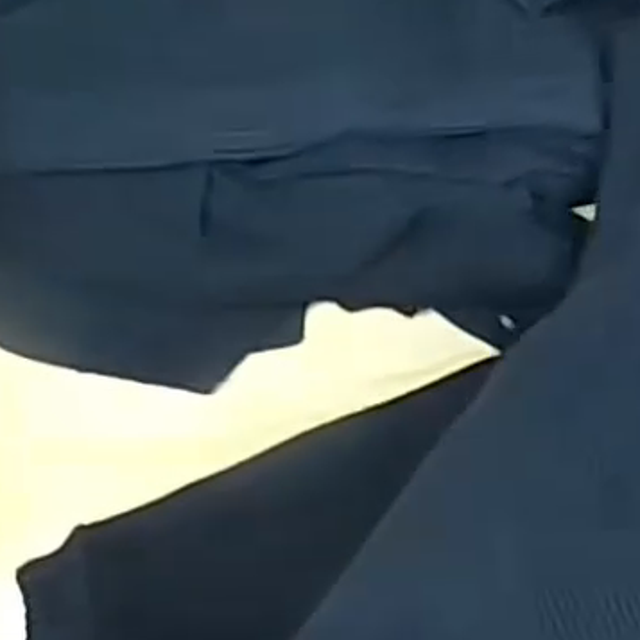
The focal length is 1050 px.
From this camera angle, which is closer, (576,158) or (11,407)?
(576,158)

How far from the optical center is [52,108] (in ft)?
1.90

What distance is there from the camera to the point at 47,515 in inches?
26.10

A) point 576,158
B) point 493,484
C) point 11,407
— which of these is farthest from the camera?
point 11,407

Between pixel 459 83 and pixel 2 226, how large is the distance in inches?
10.59

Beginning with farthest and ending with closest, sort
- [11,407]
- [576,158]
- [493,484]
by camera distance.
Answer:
1. [11,407]
2. [576,158]
3. [493,484]

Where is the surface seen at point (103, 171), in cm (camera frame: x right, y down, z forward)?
(-11.7, -7.9, 58.1)

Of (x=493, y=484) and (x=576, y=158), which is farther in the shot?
(x=576, y=158)

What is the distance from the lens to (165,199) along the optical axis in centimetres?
57.4

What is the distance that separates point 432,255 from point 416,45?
111 millimetres

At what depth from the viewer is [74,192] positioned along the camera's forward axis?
590mm

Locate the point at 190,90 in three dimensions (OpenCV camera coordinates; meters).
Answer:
(-0.067, -0.118, 0.563)

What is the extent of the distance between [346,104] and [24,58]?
0.17 metres

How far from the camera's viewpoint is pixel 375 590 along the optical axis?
0.23 meters

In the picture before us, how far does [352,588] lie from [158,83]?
387 millimetres

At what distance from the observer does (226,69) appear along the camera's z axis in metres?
0.56

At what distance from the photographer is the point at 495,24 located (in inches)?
23.08

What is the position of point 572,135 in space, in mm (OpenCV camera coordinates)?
(134, -96, 568)

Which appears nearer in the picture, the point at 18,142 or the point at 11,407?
the point at 18,142

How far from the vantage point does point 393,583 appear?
23.2 cm

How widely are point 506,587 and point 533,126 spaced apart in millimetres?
392

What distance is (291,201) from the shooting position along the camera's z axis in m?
0.57

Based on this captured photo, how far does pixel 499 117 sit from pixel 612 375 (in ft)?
1.14
